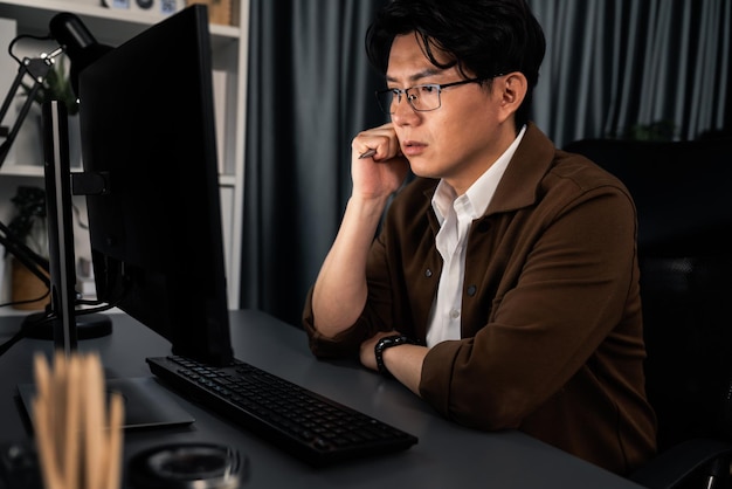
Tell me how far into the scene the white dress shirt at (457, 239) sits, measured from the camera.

1672 mm

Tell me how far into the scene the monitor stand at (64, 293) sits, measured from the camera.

1252 mm

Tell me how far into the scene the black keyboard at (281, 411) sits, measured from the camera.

1243 mm

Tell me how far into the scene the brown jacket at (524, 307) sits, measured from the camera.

1394 mm

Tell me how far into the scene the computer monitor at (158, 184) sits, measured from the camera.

1177 mm

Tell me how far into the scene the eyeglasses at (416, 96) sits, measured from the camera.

1649 mm

